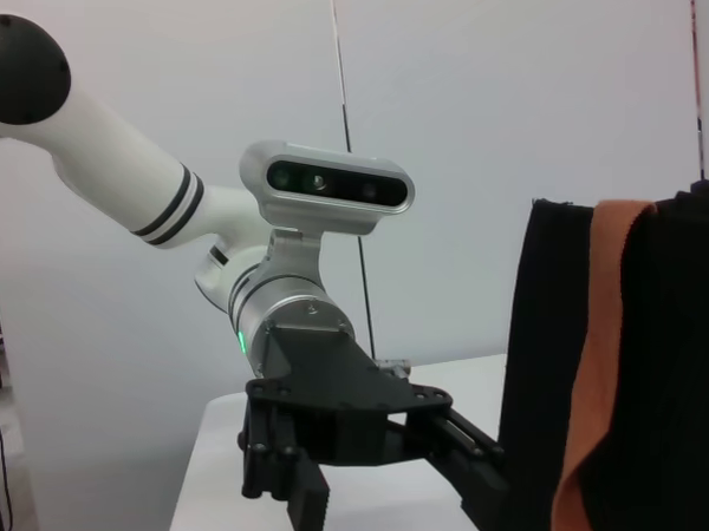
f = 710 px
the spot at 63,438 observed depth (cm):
85.4
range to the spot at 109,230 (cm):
82.5
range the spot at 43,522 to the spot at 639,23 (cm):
91.5
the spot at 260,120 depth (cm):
80.2
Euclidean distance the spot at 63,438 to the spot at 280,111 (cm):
46.2
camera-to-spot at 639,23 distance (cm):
83.1
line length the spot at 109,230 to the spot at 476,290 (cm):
43.2
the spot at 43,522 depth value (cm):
86.5
